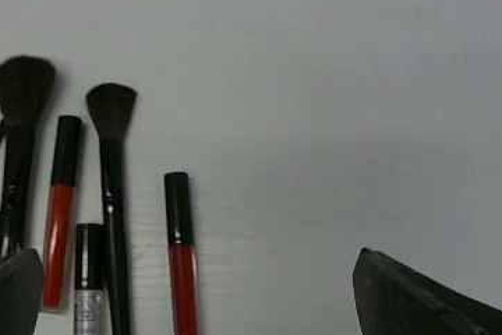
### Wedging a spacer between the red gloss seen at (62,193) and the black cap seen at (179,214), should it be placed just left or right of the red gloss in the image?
right

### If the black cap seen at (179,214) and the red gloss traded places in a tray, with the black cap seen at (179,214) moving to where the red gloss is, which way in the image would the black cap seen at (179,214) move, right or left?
left

